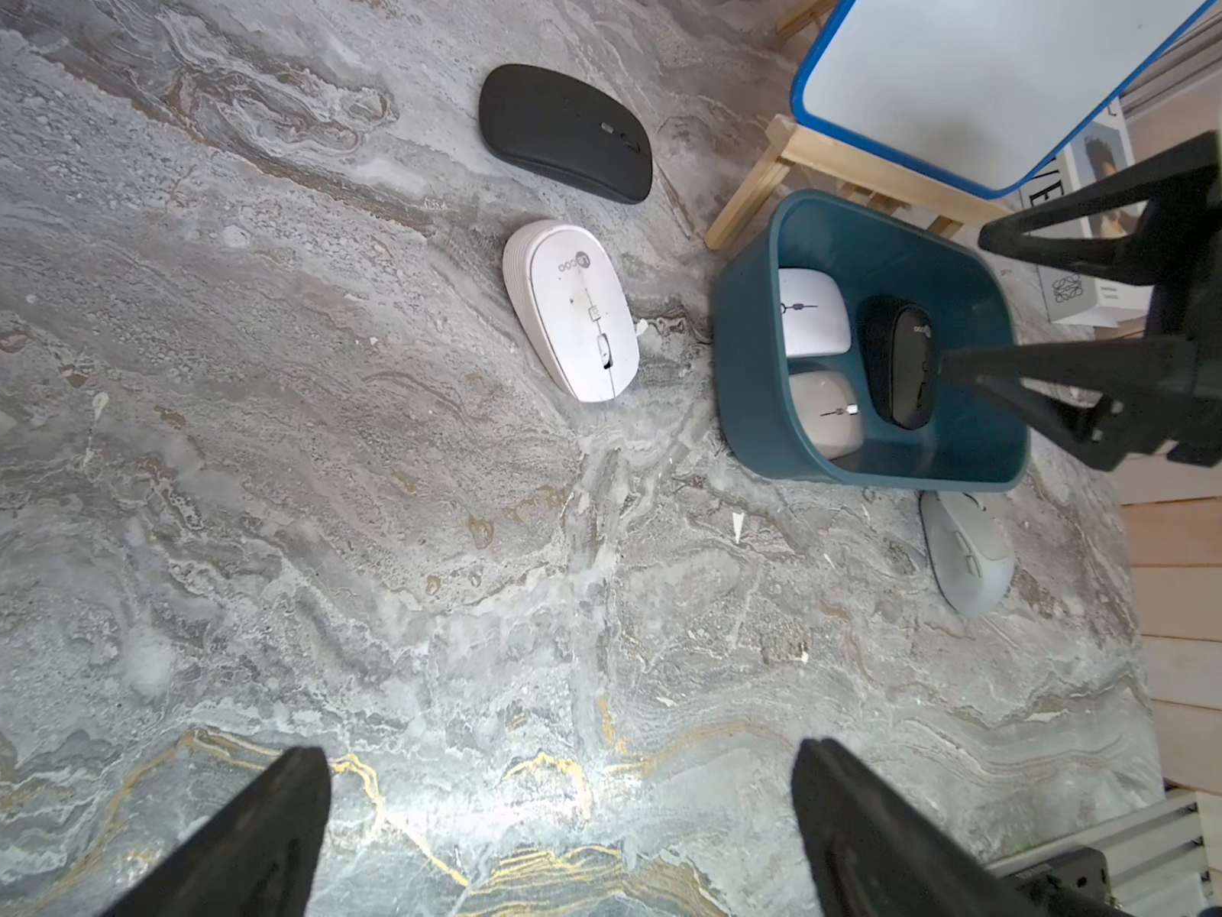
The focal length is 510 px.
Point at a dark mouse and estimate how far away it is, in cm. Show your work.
Pixel: (556, 128)
Opposite edges: (479, 98), (652, 161)
Apparent size = √((652 − 479)² + (161 − 98)²) = 184 px
True size ≈ 10.6 cm
Distance from the camera = focal length × true size ÷ apparent size = 510 × 10.6 ÷ 184 = 29.4 cm
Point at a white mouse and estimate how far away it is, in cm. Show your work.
Pixel: (567, 294)
Opposite edges: (525, 329), (622, 291)
Apparent size = √((622 − 525)² + (329 − 291)²) = 104 px
True size ≈ 5.7 cm
Distance from the camera = focal length × true size ÷ apparent size = 510 × 5.7 ÷ 104 = 28.0 cm
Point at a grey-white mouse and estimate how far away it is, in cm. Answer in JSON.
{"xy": [974, 562], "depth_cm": 36.9}
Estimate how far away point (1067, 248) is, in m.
0.245
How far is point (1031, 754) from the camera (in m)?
0.407
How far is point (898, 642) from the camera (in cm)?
36.4
